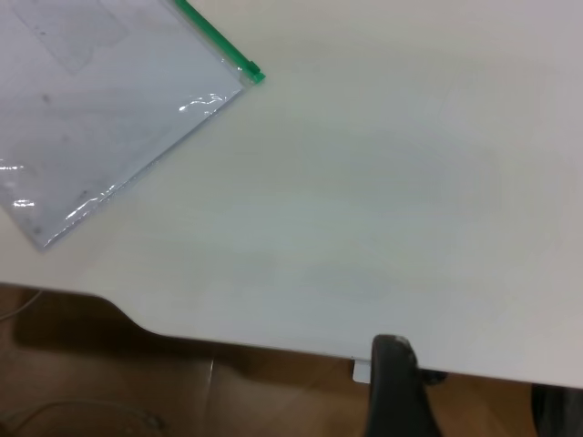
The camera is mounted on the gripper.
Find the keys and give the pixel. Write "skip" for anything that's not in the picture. skip
Where in the image do you see the bag, and how far from the camera (in inches)? Write "skip" for anything that's not in the picture. (x=248, y=74), 19.4 in
